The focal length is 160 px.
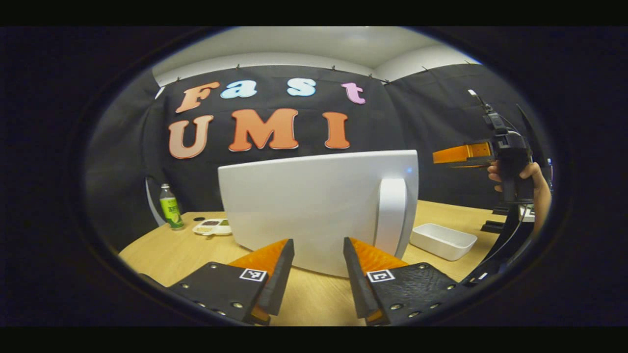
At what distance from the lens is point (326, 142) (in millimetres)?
897

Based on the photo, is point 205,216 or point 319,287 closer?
point 319,287

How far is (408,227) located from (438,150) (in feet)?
3.27

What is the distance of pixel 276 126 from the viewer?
80.7cm

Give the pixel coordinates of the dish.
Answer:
(441, 240)

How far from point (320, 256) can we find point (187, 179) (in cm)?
88.0

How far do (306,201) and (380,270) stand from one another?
13.3cm

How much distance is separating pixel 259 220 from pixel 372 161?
0.21 metres

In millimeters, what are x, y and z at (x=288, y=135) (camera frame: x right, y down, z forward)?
(-144, -277, 828)

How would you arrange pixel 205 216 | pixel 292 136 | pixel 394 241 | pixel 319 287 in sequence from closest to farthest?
pixel 394 241 < pixel 319 287 < pixel 205 216 < pixel 292 136

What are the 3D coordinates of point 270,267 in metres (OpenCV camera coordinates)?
(-0.029, 0.066, 0.085)

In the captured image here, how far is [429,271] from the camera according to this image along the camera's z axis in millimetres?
55

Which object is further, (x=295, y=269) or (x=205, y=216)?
(x=205, y=216)

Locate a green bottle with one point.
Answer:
(170, 206)

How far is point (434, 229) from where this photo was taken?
278 millimetres

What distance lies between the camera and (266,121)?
0.79m

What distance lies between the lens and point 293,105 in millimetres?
832

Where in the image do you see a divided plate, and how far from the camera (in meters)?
[212, 226], 0.449 meters

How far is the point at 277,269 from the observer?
3.29 inches

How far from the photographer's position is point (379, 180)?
0.15 m
